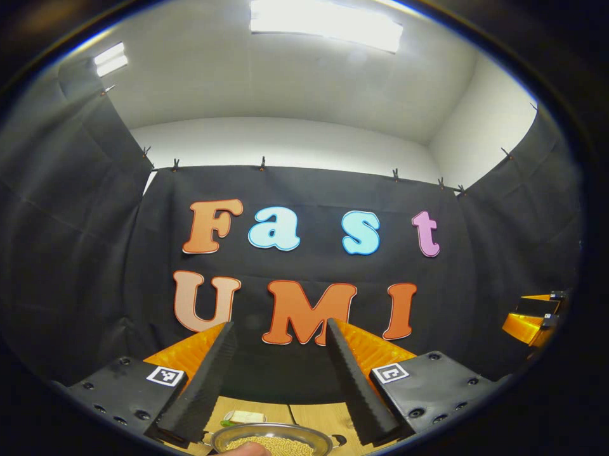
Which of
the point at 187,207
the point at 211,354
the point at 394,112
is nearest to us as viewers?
the point at 211,354

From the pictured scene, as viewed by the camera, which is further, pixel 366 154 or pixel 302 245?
pixel 366 154

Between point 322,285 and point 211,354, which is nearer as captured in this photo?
point 211,354

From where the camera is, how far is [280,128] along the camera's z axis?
1903mm

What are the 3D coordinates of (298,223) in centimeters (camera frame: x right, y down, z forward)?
(-2.4, -1.9, 84.1)

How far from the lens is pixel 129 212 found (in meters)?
0.71

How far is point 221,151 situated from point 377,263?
1.76m

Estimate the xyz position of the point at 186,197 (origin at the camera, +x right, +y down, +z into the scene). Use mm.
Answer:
(-600, -180, 889)

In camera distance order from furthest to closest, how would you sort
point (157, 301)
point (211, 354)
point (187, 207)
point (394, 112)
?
point (394, 112), point (187, 207), point (157, 301), point (211, 354)

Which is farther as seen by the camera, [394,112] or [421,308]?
[394,112]

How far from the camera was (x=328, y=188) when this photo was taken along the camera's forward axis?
95.3 centimetres

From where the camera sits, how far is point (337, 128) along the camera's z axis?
200.7cm

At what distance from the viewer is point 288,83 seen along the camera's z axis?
147.9 centimetres

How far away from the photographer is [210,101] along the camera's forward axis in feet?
5.31

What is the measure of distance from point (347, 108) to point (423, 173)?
1142mm

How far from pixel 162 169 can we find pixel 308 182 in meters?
0.91

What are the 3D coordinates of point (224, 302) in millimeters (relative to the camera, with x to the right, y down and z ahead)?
(-288, 319, 659)

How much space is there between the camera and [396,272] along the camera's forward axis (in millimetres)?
751

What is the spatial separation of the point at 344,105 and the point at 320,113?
29.3cm

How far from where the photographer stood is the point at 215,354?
95mm

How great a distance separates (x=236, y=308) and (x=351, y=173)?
0.92 meters

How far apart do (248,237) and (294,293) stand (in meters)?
0.32

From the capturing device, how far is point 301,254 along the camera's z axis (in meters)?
0.77
